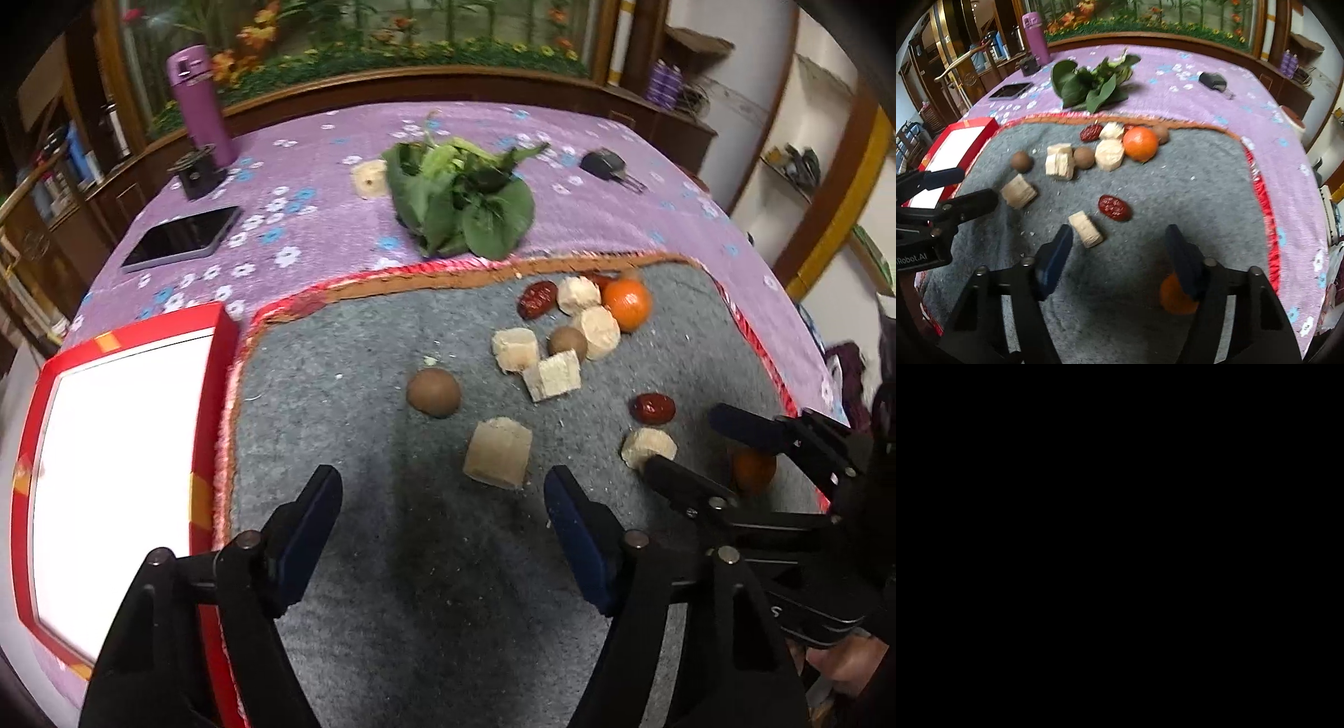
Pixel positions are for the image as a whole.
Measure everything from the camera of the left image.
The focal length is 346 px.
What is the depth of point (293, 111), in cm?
82.2
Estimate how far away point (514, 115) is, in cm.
41.5
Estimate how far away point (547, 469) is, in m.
0.162
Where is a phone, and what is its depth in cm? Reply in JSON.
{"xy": [183, 238], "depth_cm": 26.4}
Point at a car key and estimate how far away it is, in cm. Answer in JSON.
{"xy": [608, 165], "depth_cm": 31.6}
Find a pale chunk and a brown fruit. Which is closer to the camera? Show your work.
Pale chunk: at (499, 452), depth ≈ 14.3 cm
Brown fruit: at (434, 392), depth ≈ 16.3 cm
Depths: 14.3 < 16.3
Answer: pale chunk
